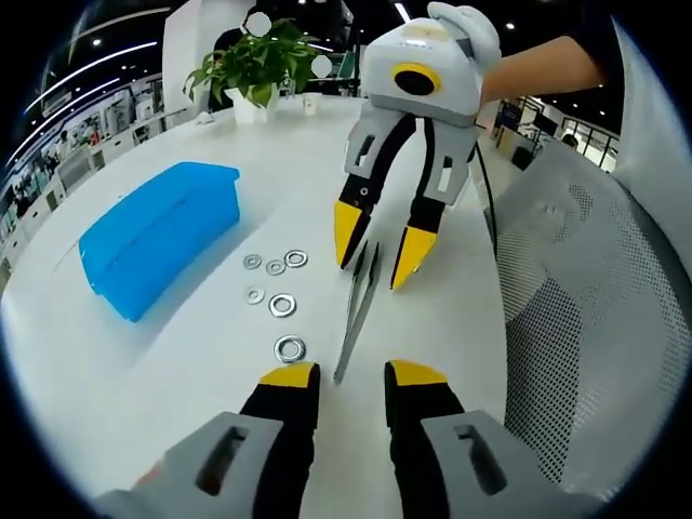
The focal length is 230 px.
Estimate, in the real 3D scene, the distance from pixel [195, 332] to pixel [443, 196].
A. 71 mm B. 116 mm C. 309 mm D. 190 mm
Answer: D
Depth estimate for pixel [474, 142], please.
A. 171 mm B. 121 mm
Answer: B
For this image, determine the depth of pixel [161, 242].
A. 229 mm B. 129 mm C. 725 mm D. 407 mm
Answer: B
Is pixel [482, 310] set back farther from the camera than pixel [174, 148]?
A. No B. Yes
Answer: A
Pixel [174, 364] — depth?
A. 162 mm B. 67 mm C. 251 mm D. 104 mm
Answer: D
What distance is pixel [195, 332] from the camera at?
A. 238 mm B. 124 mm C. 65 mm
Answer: B
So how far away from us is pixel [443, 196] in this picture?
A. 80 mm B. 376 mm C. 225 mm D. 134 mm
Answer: D
